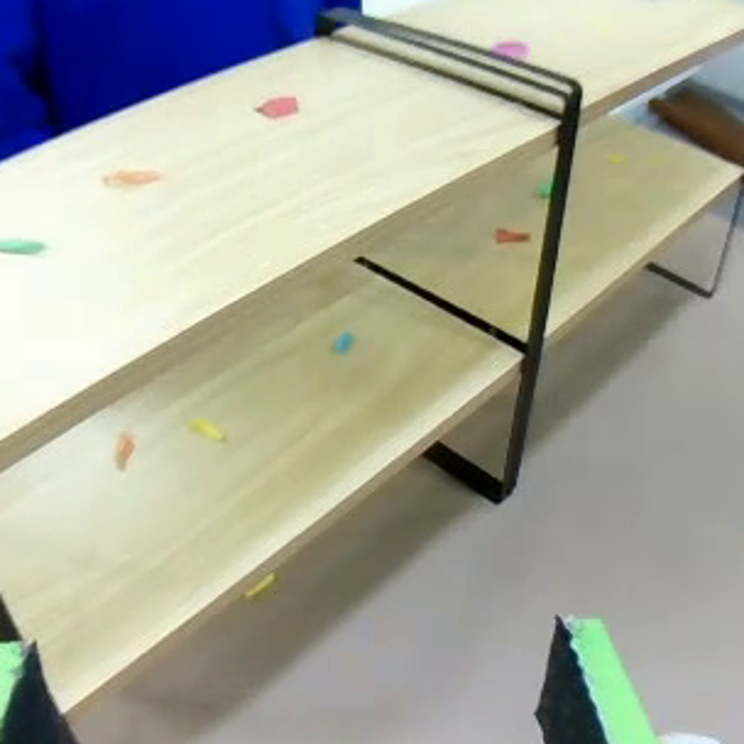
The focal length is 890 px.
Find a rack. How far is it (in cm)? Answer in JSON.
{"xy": [309, 343], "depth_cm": 62.8}
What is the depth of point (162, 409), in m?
0.585
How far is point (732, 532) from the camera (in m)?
0.685
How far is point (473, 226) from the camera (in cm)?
72.5
